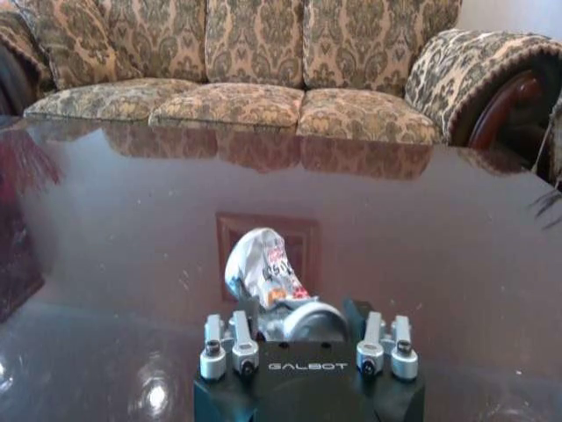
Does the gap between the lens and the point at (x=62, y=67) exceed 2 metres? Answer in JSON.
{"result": false}
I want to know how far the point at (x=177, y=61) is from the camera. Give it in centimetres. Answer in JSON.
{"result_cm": 154.3}
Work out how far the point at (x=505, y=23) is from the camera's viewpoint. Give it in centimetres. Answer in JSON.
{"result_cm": 162.2}
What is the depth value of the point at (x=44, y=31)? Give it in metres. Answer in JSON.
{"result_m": 1.196}
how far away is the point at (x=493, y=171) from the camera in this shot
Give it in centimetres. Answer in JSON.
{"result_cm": 54.0}
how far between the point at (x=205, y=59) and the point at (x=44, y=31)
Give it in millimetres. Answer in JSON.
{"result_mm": 677}
